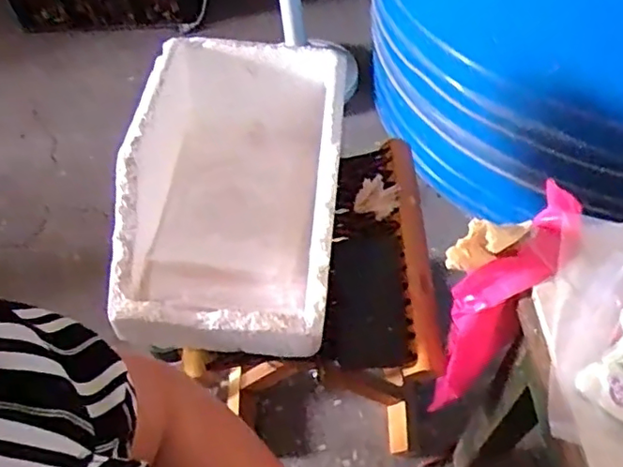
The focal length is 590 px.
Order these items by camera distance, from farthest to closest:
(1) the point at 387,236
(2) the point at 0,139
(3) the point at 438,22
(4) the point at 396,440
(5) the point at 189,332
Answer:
1. (2) the point at 0,139
2. (3) the point at 438,22
3. (4) the point at 396,440
4. (1) the point at 387,236
5. (5) the point at 189,332

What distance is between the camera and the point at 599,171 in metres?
0.87

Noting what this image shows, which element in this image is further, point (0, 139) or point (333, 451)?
point (0, 139)

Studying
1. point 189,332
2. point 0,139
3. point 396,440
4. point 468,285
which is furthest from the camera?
point 0,139

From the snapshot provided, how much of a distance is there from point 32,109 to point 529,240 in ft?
3.77

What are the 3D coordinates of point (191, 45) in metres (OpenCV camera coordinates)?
(-0.142, -0.223, 0.693)

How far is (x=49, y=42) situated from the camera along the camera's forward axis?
1.57 meters

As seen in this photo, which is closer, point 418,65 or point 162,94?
point 162,94

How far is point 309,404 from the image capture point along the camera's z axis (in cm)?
89.2

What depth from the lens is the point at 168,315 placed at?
584mm

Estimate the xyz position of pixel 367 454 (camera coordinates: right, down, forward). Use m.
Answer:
(0.082, 0.323, 0.857)

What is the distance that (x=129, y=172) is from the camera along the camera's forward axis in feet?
1.95

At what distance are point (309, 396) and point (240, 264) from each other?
1.093 ft

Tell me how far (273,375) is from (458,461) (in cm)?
29.2

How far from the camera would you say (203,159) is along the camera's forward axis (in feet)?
2.50

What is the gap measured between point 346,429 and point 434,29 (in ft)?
2.23

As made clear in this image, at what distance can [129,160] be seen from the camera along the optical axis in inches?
23.23

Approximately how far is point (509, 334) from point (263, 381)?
0.42 m

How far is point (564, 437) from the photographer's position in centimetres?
40.6

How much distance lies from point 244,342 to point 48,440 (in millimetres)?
379

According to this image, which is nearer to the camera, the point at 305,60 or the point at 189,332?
the point at 189,332

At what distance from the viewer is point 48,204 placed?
128.1 centimetres

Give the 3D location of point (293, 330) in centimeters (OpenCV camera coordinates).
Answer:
(-1.8, 9.5, 57.6)
